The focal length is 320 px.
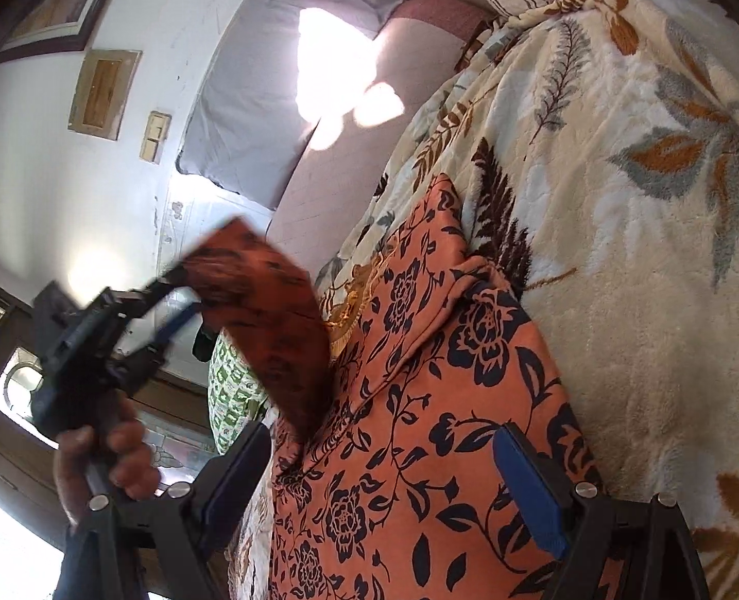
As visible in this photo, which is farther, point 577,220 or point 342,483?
point 342,483

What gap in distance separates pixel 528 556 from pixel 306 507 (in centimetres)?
30.2

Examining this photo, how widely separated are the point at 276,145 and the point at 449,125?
0.44 meters

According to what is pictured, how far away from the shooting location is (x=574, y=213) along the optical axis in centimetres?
15.8

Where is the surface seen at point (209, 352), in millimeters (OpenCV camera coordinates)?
(-465, 143, 828)

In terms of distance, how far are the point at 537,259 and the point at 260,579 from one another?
613 mm

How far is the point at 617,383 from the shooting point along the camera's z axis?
4.00 inches

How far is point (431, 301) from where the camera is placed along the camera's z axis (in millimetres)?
241

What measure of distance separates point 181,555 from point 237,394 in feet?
2.47

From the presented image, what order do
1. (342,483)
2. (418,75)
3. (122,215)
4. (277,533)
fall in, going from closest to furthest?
(342,483), (277,533), (418,75), (122,215)

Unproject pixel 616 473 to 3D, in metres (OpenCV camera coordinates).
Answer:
(0.099, 0.066, 0.082)

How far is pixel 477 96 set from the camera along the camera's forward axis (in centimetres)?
34.4

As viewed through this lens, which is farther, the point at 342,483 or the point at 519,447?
the point at 342,483

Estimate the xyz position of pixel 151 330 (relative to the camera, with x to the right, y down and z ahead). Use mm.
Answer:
(-1013, 110, 1210)

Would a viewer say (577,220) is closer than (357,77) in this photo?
Yes

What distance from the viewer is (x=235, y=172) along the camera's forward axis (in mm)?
720

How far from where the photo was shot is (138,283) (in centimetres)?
106.3

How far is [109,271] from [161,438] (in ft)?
2.47

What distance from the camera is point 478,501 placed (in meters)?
0.13

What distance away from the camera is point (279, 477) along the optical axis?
41.0 cm

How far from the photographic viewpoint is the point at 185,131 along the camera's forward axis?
2.404 ft

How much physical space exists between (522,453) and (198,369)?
155.6cm

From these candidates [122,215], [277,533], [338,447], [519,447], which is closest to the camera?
[519,447]
